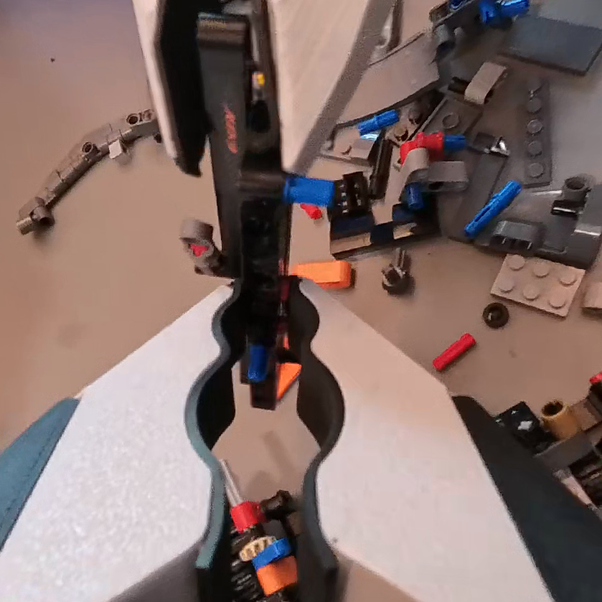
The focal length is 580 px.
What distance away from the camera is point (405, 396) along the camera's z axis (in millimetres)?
95

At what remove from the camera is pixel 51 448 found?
0.081m

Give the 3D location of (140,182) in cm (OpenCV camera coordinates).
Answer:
(-7.8, -5.4, 27.8)

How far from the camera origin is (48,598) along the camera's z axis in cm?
6.1

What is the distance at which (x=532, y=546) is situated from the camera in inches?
2.76

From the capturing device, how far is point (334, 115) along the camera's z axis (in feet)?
0.325

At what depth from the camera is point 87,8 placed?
33.1cm

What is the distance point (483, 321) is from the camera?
198 mm

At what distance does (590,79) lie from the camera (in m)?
0.209

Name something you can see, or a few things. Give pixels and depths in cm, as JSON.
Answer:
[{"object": "table", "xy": [42, 118], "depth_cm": 32.1}, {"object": "blue pin", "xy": [307, 190], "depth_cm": 11.2}, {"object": "long black beam assembly", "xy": [255, 230], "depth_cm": 11.7}]
